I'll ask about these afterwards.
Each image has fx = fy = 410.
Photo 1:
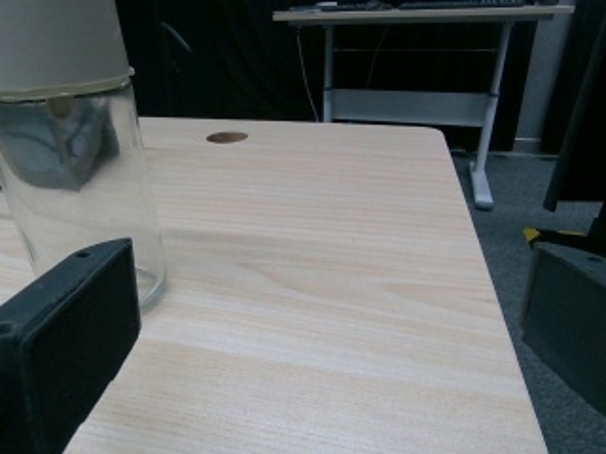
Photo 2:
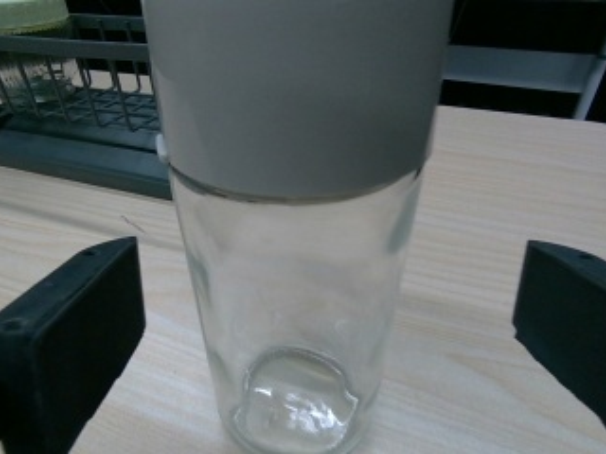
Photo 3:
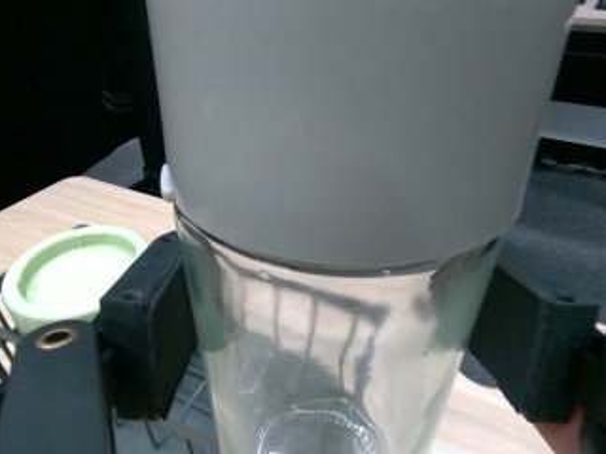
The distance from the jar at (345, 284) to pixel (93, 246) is 9.6 inches.
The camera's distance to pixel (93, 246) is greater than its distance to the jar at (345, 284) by 7.9 inches.
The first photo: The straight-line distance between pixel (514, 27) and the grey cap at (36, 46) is 92.7 inches.
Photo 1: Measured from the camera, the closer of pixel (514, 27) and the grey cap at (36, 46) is the grey cap at (36, 46).
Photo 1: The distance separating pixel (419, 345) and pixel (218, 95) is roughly 91.2 inches.
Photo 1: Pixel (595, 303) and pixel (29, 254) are 8.0 inches apart.
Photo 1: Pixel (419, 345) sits 7.4 inches from the camera.
